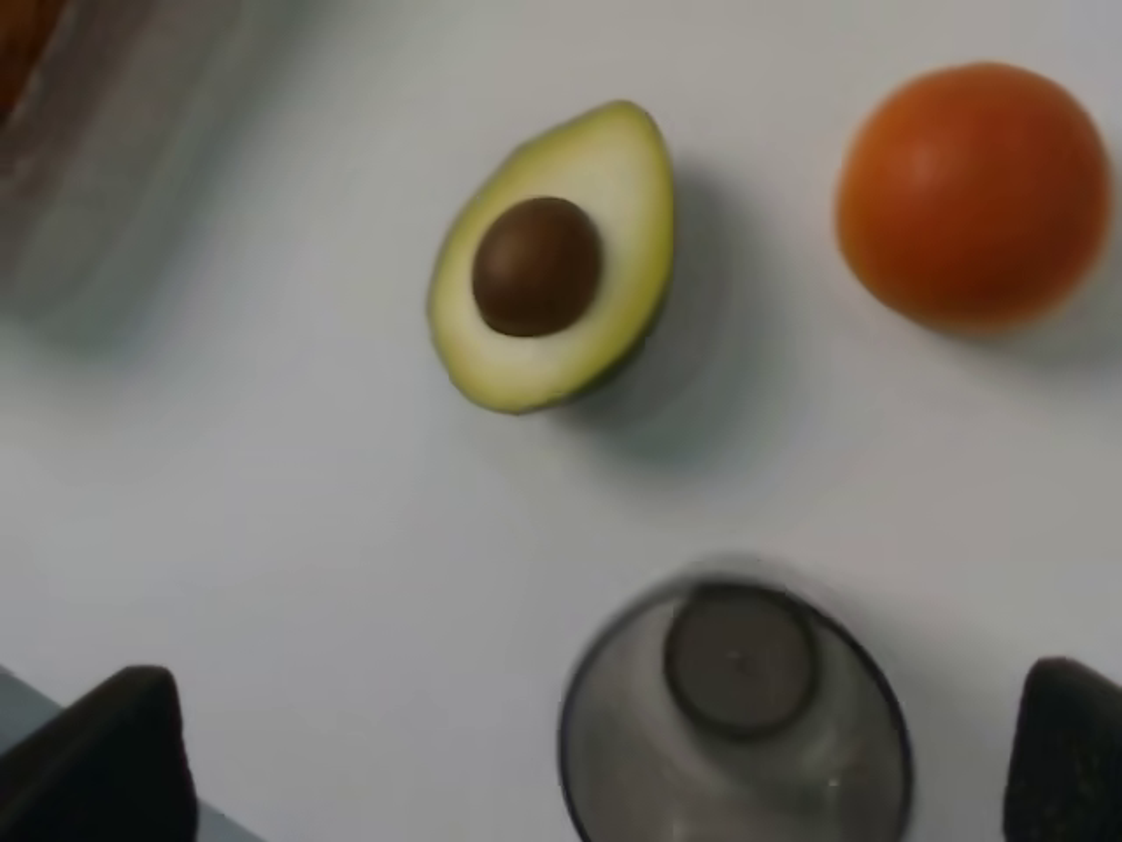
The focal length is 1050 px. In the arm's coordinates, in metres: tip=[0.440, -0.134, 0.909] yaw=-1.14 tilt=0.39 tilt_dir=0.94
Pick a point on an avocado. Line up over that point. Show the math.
Avocado: pixel (551, 276)
Going straight down, the gripper lands at: (702, 500)
Gap right in the picture ≈ -0.036 m
Gap up in the picture ≈ 0.062 m
Picture right, in the arm's axes = (cos(yaw), sin(yaw)) = (cos(-1.14), sin(-1.14)) = (0.418, -0.909)
Picture up, in the arm's axes = (-sin(yaw), cos(yaw)) = (0.909, 0.418)
Move = gap right × picture right + gap up × picture up = -0.036 × (0.418, -0.909) + 0.062 × (0.909, 0.418) = (0.041, 0.059) m
Goal = tip + move = (0.440, -0.134) + (0.041, 0.059) = (0.481, -0.075) m
Length of the move = √(0.041² + 0.059²) = 0.072 m
Lined up already (within 0.02 m)? 0.072 ≥ 0.02, so no
